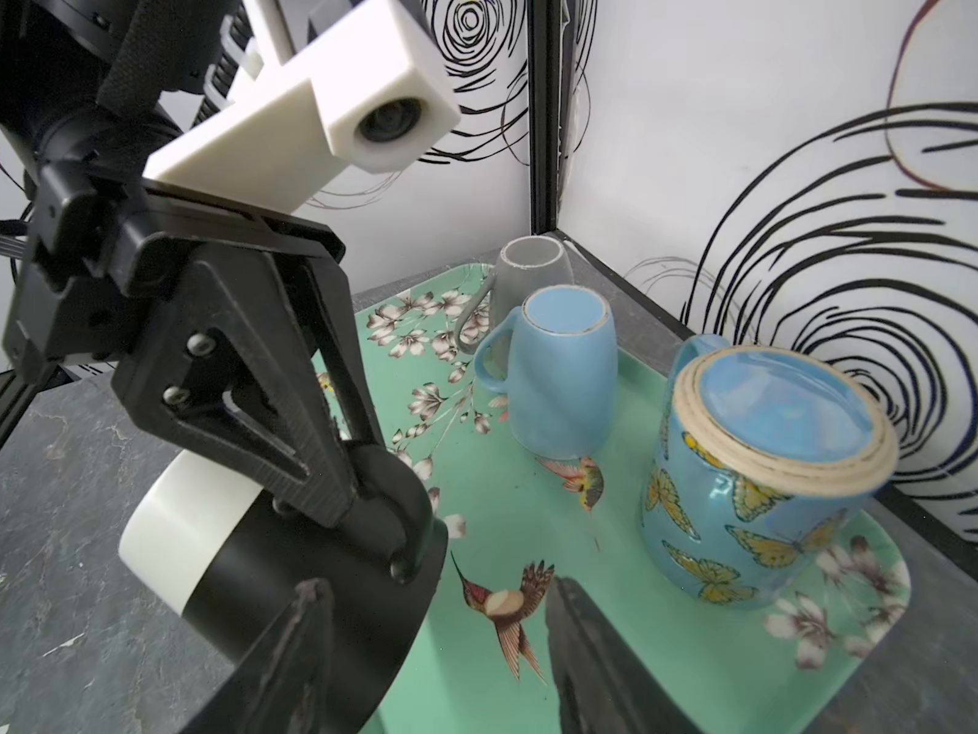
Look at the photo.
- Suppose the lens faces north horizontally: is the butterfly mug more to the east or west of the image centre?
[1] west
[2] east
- 2
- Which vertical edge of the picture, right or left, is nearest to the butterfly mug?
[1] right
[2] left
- 1
